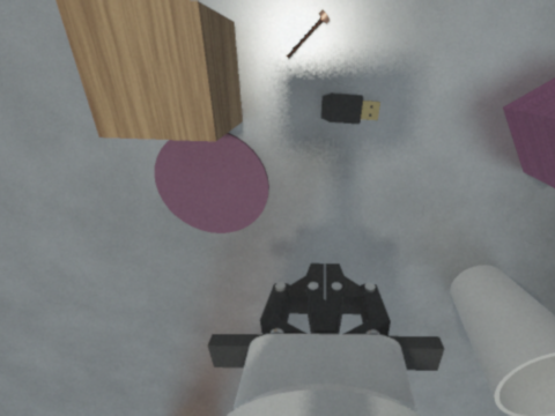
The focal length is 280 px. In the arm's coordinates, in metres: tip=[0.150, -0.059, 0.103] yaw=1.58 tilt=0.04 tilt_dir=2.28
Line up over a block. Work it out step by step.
Block: pixel (155, 67)
Going straight down, the gripper lands at: (322, 202)
Gap right in the image ~ -0.077 m
Gap up in the image ~ 0.098 m
Image right, in the arm's axes = (cos(yaw), sin(yaw)) = (cos(1.58), sin(1.58)) = (-0.009, 1.000)
Image up, in the arm's axes = (-sin(yaw), cos(yaw)) = (-1.000, -0.009)
Move = gap right * image right + gap up * image up = -0.077 * (-0.009, 1.000) + 0.098 * (-1.000, -0.009) = (-0.097, -0.078) m
New position = tip + move = (0.150, -0.059) + (-0.097, -0.078) = (0.053, -0.137) m
Distance to move = sqrt((-0.097)**2 + (-0.078)**2) = 0.124 m
Lined up to begin with (within 0.02 m)? 0.124 >= 0.02, so no
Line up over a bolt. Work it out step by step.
Bolt: pixel (306, 35)
Going straight down, the gripper lands at: (322, 202)
Gap right in the image ~ -0.009 m
Gap up in the image ~ 0.114 m
Image right, in the arm's axes = (cos(yaw), sin(yaw)) = (cos(1.58), sin(1.58)) = (-0.009, 1.000)
Image up, in the arm's axes = (-sin(yaw), cos(yaw)) = (-1.000, -0.009)
Move = gap right * image right + gap up * image up = -0.009 * (-0.009, 1.000) + 0.114 * (-1.000, -0.009) = (-0.114, -0.010) m
New position = tip + move = (0.150, -0.059) + (-0.114, -0.010) = (0.036, -0.069) m
Distance to move = sqrt((-0.114)**2 + (-0.010)**2) = 0.114 m
Lined up to begin with (within 0.02 m)? 0.114 >= 0.02, so no
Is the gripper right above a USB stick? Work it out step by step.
USB stick: pixel (348, 109)
Going straight down, the gripper lands at: (322, 202)
Gap right in the image ~ 0.018 m
Gap up in the image ~ 0.073 m
Image right, in the arm's axes = (cos(yaw), sin(yaw)) = (cos(1.58), sin(1.58)) = (-0.009, 1.000)
Image up, in the arm's axes = (-sin(yaw), cos(yaw)) = (-1.000, -0.009)
Move = gap right * image right + gap up * image up = 0.018 * (-0.009, 1.000) + 0.073 * (-1.000, -0.009) = (-0.073, 0.017) m
New position = tip + move = (0.150, -0.059) + (-0.073, 0.017) = (0.077, -0.042) m
Distance to move = sqrt((-0.073)**2 + 0.017**2) = 0.075 m
Lined up (within 0.02 m)? 0.075 >= 0.02, so no
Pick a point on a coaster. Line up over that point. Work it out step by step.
Coaster: pixel (212, 183)
Going straight down, the gripper lands at: (322, 202)
Gap right in the image ~ -0.084 m
Gap up in the image ~ 0.019 m
Image right, in the arm's axes = (cos(yaw), sin(yaw)) = (cos(1.58), sin(1.58)) = (-0.009, 1.000)
Image up, in the arm's axes = (-sin(yaw), cos(yaw)) = (-1.000, -0.009)
Move = gap right * image right + gap up * image up = -0.084 * (-0.009, 1.000) + 0.019 * (-1.000, -0.009) = (-0.018, -0.084) m
New position = tip + move = (0.150, -0.059) + (-0.018, -0.084) = (0.132, -0.143) m
Distance to move = sqrt((-0.018)**2 + (-0.084)**2) = 0.086 m
Lined up to begin with (within 0.02 m)? 0.086 >= 0.02, so no
